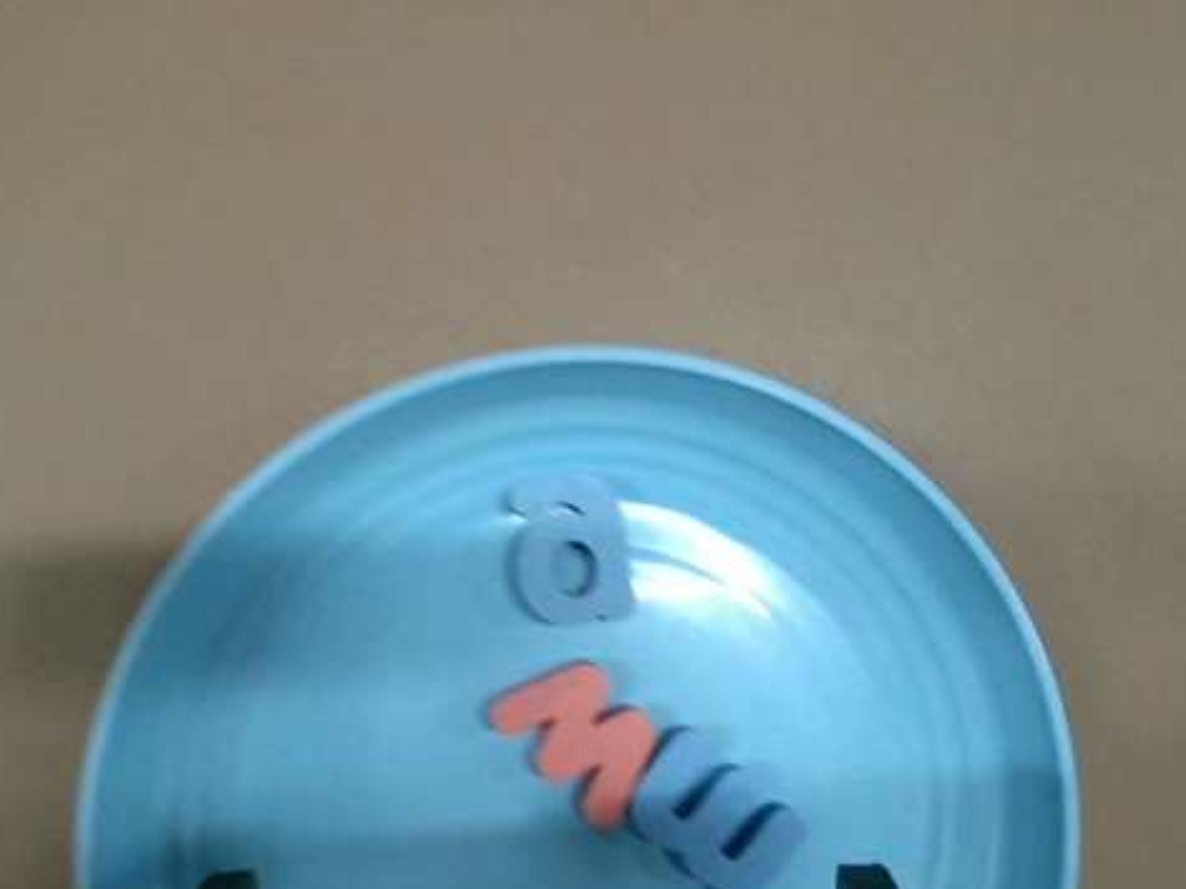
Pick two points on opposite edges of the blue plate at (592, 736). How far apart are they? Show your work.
True span ≈ 19.1 cm
Edges: (94, 736), (1066, 736)
Apparent span = 1066 - 94 = 972 px
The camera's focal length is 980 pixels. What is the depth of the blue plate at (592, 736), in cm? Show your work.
Depth = focal length * true span / apparent span = 980 * 19.1 / 972 = 19.3 cm
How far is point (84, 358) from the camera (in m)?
0.20
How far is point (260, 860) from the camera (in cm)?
20.1
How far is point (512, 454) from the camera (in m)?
0.20
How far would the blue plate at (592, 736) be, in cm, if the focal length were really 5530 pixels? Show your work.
Depth = focal length * true span / apparent span = 5530 * 19.1 / 972 = 108.7 cm
